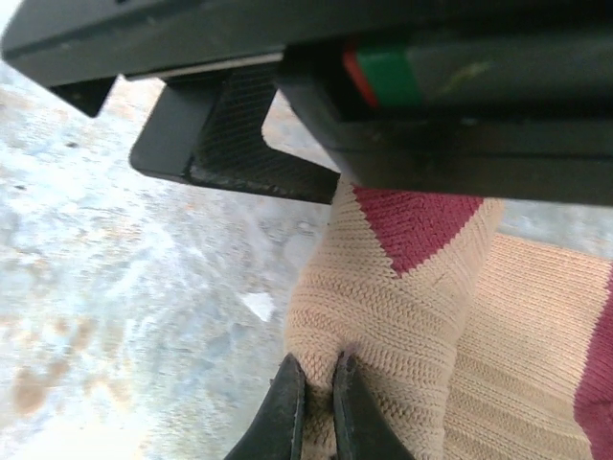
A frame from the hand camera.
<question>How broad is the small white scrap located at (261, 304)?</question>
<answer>1.0 cm</answer>
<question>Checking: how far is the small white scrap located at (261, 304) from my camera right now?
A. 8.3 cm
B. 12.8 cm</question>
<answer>B</answer>
